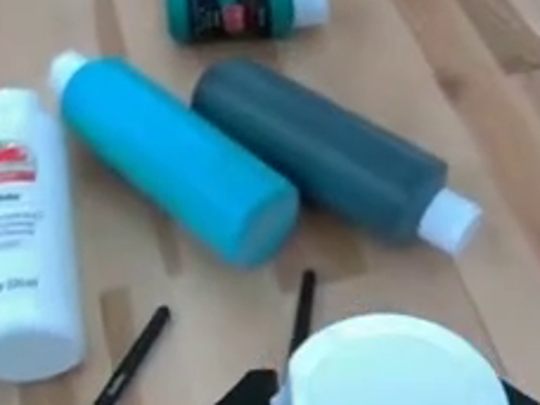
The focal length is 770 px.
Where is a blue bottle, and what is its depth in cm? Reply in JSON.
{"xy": [176, 157], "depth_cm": 37.9}
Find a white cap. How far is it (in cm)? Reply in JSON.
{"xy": [451, 221], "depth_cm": 36.8}
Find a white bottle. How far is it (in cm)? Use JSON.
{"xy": [24, 344], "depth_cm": 32.6}
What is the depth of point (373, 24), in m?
0.503
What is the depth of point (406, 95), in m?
0.466
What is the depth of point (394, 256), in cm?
39.8
